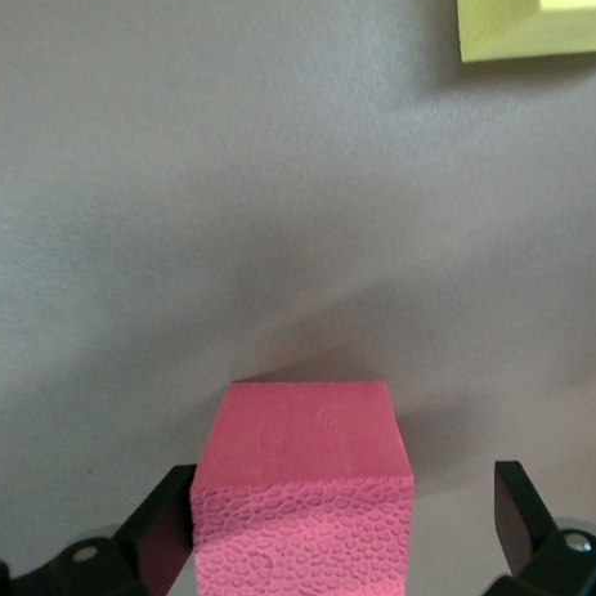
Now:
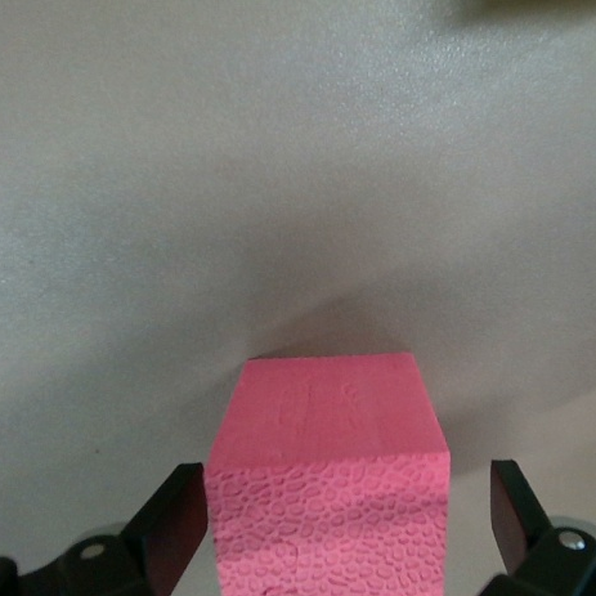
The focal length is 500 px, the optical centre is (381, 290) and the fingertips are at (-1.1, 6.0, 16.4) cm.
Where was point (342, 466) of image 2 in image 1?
[316, 486]
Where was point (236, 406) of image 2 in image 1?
[220, 427]
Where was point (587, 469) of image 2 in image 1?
[549, 490]
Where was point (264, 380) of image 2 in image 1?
[246, 403]
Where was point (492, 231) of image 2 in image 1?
[463, 272]
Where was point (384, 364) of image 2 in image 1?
[358, 392]
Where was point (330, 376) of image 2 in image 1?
[307, 402]
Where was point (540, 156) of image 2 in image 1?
[507, 206]
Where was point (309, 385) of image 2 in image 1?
[288, 410]
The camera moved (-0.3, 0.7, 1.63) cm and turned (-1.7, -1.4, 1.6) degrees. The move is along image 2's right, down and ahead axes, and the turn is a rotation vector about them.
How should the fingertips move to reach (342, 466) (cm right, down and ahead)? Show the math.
In image 1: (316, 486)
Lens distortion: small
Without the rotation = (316, 486) rotated by (1.7, 1.4, -1.6) degrees = (334, 470)
Shift in x = 334 - 342 = -8 px, too small to triangulate
Depth ≈ 12.0 cm
Right of the camera = (x - centre x) * depth / focal length = (342 - 381) * 12.0 / 500 = -0.9 cm
Down from the camera = (y - centre y) * depth / focal length = (466 - 290) * 12.0 / 500 = 4.2 cm
From the fingertips = (right, down, depth) - fingertips = (-0.9, 4.2, 12.0) - (-1.1, 6.0, 16.4) = (0.2, -1.8, -4.4) cm
Between the fingers? no
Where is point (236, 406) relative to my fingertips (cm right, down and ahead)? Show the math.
In image 1: (220, 427)
Lens distortion: small
Without the rotation = (220, 427) rotated by (1.7, 1.4, -1.6) degrees = (238, 414)
Shift in y = 414 - 406 = 8 px, too small to triangulate
Depth ≈ 14.4 cm
Right of the camera = (x - centre x) * depth / focal length = (236 - 381) * 14.4 / 500 = -4.2 cm
Down from the camera = (y - centre y) * depth / focal length = (406 - 290) * 14.4 / 500 = 3.3 cm
From the fingertips = (right, down, depth) - fingertips = (-4.2, 3.3, 14.4) - (-1.1, 6.0, 16.4) = (-3.1, -2.7, -2.0) cm
Between the fingers? no
